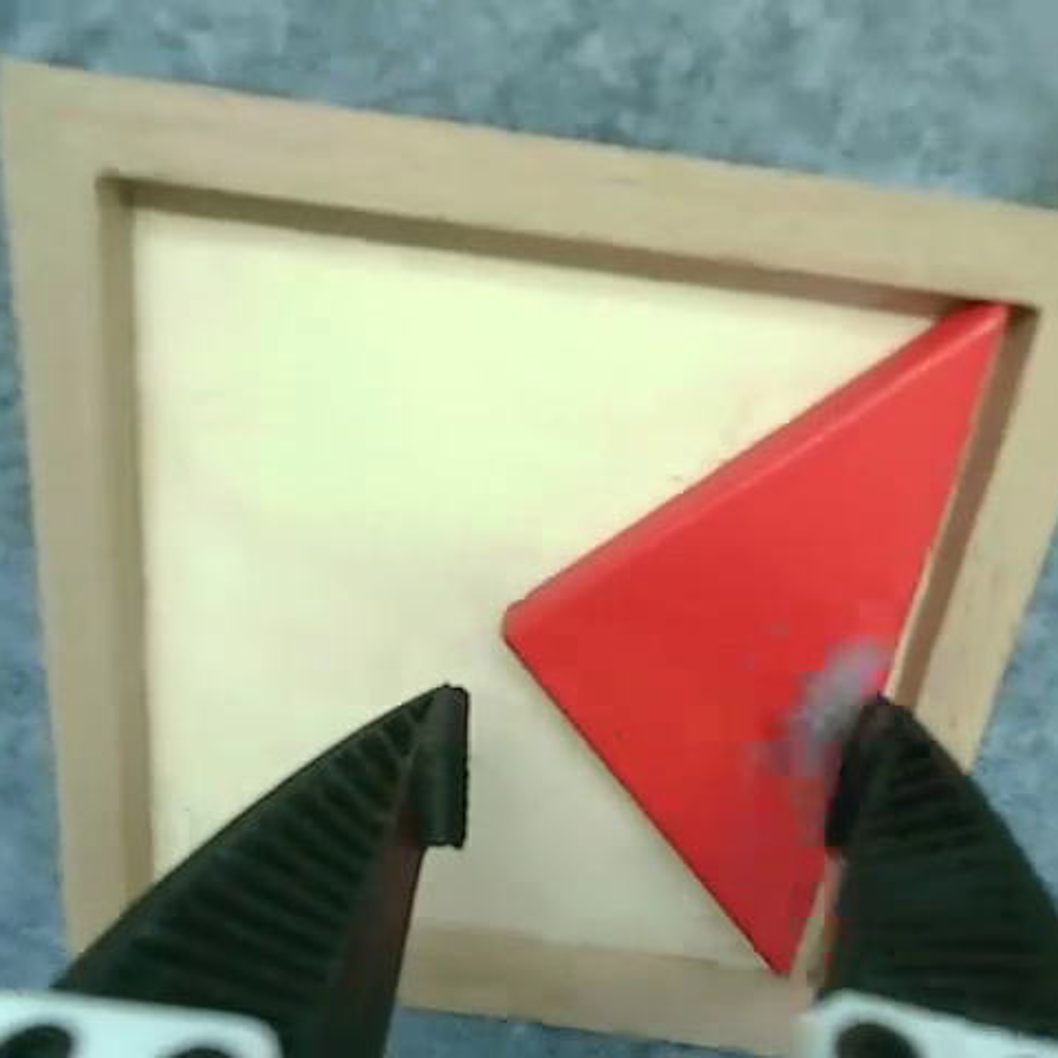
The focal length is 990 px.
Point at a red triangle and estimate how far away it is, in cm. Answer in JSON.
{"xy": [675, 644], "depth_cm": 12.5}
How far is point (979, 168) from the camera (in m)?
0.111
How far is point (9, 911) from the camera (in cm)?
15.8
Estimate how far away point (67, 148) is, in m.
0.106
